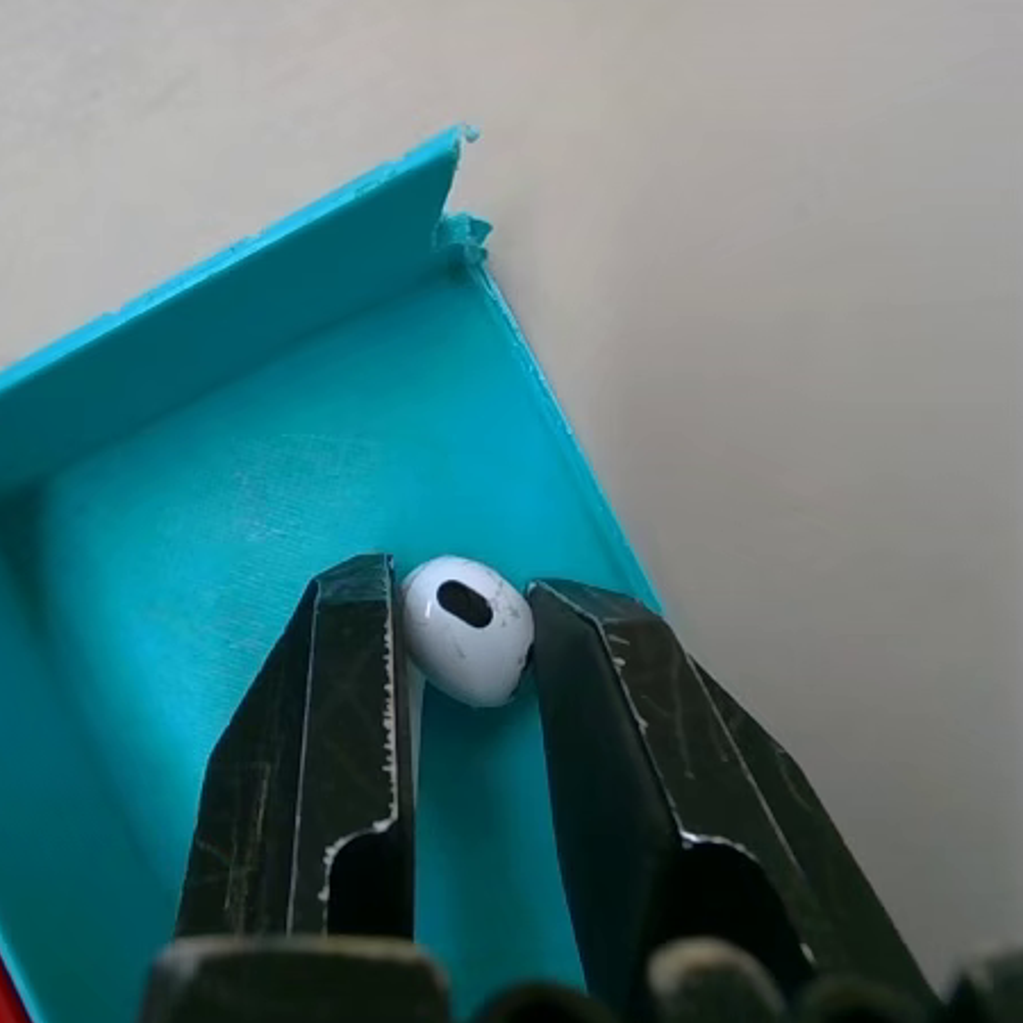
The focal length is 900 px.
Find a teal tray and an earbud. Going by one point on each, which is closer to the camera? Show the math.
Teal tray: pixel (64, 564), depth ~ 11.6 cm
Earbud: pixel (469, 624), depth ~ 9.2 cm
Depths: 9.2 < 11.6
Closer: earbud
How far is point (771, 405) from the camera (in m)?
0.11
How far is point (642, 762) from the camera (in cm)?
6.5
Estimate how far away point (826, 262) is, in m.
0.11
